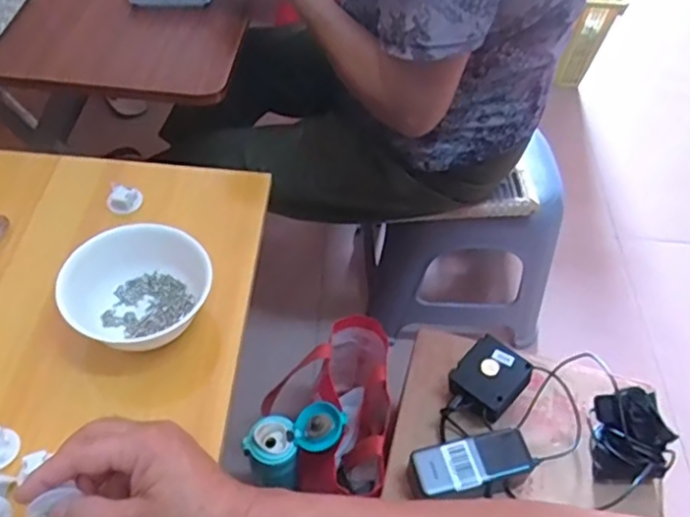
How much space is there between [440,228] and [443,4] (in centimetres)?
42.4

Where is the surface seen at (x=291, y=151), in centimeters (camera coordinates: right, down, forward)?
(-7.1, -14.2, 87.5)

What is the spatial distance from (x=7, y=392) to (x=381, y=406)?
1.621 ft

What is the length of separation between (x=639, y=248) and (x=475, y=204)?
0.565 meters

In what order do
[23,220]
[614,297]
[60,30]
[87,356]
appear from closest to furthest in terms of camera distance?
[87,356]
[23,220]
[60,30]
[614,297]

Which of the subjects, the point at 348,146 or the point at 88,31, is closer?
the point at 88,31

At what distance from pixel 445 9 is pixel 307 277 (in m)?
0.788

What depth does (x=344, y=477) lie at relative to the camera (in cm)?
93.6

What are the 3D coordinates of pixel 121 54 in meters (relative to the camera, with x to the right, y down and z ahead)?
(-0.255, -0.232, 0.752)

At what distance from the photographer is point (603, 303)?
4.262 feet

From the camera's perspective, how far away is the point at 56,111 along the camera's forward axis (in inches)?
34.66

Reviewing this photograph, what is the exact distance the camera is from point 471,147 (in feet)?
2.621

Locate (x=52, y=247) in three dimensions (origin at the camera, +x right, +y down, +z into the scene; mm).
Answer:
(-264, -10, 595)

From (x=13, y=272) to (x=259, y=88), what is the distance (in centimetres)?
54.3

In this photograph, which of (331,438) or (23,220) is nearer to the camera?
(23,220)

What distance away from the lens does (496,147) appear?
2.653 feet

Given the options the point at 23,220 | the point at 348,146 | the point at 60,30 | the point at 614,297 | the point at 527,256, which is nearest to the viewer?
the point at 23,220

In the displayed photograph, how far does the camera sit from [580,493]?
751mm

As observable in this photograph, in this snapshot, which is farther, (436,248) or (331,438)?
(436,248)

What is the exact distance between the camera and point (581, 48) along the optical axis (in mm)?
1515

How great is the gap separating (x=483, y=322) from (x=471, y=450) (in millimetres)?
417

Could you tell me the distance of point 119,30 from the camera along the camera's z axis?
2.571 feet

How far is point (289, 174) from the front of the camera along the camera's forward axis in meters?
0.893
